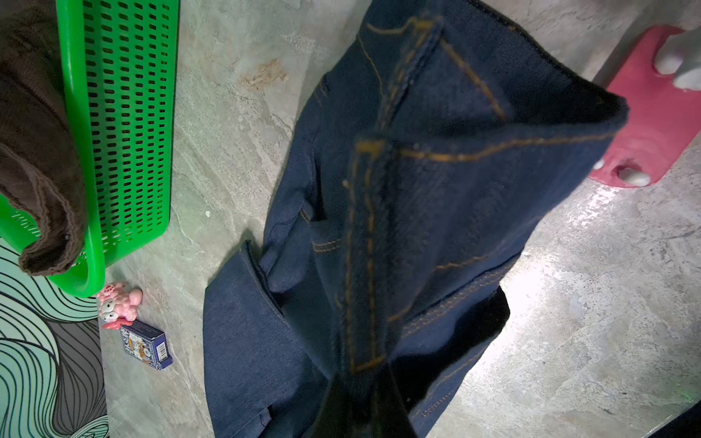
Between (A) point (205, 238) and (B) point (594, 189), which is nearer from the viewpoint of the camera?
(B) point (594, 189)

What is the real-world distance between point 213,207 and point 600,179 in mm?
354

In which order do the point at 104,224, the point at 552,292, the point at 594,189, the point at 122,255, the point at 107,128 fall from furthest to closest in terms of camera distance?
1. the point at 122,255
2. the point at 104,224
3. the point at 107,128
4. the point at 552,292
5. the point at 594,189

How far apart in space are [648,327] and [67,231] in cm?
42.2

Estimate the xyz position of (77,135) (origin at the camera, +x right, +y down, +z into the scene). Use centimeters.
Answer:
(-21.1, -5.6, 18.3)

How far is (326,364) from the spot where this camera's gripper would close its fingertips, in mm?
153

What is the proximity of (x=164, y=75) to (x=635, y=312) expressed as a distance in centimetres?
43.8

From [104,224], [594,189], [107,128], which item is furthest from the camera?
[104,224]

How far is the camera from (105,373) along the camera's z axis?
54.7cm

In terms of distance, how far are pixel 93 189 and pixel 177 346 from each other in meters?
0.31

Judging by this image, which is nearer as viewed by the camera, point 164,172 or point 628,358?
point 628,358

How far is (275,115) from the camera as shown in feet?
0.77

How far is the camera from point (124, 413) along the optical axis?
1.868 feet

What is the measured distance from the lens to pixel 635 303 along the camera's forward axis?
171 millimetres

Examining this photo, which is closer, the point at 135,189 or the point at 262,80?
the point at 262,80

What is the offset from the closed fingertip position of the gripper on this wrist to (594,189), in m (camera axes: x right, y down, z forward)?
(0.157, -0.067, 0.069)

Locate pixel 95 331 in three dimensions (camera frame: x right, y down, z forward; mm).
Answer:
(-569, 234, 528)

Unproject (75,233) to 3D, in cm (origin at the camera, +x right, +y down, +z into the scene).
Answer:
(-21.2, 1.2, 18.2)

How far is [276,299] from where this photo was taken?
0.895 ft

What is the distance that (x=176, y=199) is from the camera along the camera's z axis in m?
0.32

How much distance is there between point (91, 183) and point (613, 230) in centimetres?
39.6

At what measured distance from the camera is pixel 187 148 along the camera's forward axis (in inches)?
11.24

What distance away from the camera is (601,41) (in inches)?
5.68

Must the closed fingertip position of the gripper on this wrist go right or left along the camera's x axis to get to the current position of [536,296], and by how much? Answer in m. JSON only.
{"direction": "right", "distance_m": 0.139}

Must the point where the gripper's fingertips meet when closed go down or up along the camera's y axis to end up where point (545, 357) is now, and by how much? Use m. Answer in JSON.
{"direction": "down", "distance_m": 0.059}

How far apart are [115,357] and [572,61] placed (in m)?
0.81
